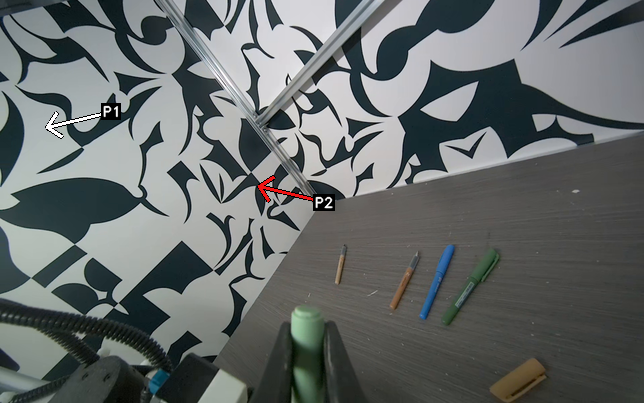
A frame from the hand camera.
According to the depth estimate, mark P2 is 0.884 m from the camera.
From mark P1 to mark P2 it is 0.572 m.
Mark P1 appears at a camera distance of 0.564 m.
